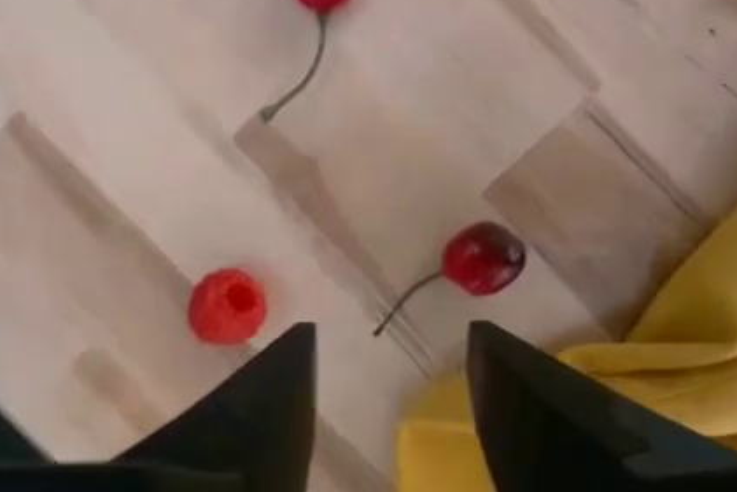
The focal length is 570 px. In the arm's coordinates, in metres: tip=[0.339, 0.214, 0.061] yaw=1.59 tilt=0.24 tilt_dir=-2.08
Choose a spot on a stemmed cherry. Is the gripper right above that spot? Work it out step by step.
Stemmed cherry: at (478, 260)
Where the gripper would land: (423, 258)
Gap right in the picture ≈ 0.015 m
Gap up in the picture ≈ 0.005 m
Picture right, in the arm's axes = (cos(yaw), sin(yaw)) = (cos(1.59), sin(1.59)) = (-0.019, 1.000)
Picture up, in the arm's axes = (-sin(yaw), cos(yaw)) = (-1.000, -0.019)
Move = gap right · picture right + gap up · picture up = 0.015 · (-0.019, 1.000) + 0.005 · (-1.000, -0.019) = (-0.005, 0.015) m
Target = tip + move = (0.339, 0.214) + (-0.005, 0.015) = (0.334, 0.229) m
Length of the move = √((-0.005)² + 0.015²) = 0.016 m
Lined up (within 0.02 m)? 0.016 < 0.02, so yes
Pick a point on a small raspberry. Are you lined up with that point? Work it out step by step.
Small raspberry: at (228, 303)
Where the gripper would land: (423, 258)
Gap right in the picture ≈ -0.055 m
Gap up in the picture ≈ -0.012 m
Picture right, in the arm's axes = (cos(yaw), sin(yaw)) = (cos(1.59), sin(1.59)) = (-0.019, 1.000)
Picture up, in the arm's axes = (-sin(yaw), cos(yaw)) = (-1.000, -0.019)
Move = gap right · picture right + gap up · picture up = -0.055 · (-0.019, 1.000) + (-0.012) · (-1.000, -0.019) = (0.013, -0.055) m
Target = tip + move = (0.339, 0.214) + (0.013, -0.055) = (0.352, 0.159) m
Length of the move = √(0.013² + (-0.055)²) = 0.057 m
Lined up (within 0.02 m)? 0.057 ≥ 0.02, so no
